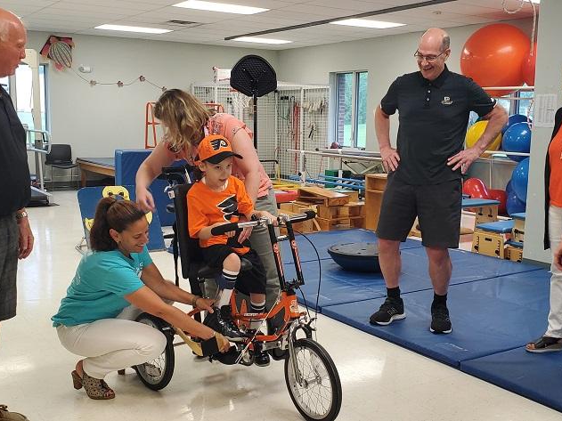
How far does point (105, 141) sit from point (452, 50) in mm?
6850

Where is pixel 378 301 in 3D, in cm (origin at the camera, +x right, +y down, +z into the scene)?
(65, 61, 446)

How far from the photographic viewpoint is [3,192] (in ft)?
7.70

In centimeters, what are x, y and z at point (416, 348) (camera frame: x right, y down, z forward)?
(73, 74, 359)

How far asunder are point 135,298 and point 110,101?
1127 cm

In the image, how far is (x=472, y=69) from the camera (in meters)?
8.14

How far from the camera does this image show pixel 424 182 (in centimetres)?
370

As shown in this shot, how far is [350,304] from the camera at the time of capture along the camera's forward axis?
4.37m

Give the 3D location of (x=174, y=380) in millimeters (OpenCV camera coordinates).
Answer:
(-509, 812, 3217)

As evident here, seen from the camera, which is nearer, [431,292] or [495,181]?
[431,292]

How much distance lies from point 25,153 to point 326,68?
1195cm

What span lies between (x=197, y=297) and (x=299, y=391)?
0.62 meters

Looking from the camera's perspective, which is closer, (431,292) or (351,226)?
(431,292)

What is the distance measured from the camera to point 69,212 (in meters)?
9.14

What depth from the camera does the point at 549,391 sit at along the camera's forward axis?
118 inches

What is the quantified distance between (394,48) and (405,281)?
8036mm

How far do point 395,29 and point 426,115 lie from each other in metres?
8.32

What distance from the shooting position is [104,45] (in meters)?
13.2

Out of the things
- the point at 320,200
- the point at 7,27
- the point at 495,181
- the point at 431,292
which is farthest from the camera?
the point at 495,181

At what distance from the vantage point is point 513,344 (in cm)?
361

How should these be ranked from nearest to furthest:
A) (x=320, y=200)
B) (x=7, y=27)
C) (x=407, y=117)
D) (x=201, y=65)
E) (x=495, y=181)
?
(x=7, y=27)
(x=407, y=117)
(x=320, y=200)
(x=495, y=181)
(x=201, y=65)

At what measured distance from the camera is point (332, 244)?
645 cm

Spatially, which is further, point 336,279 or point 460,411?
point 336,279
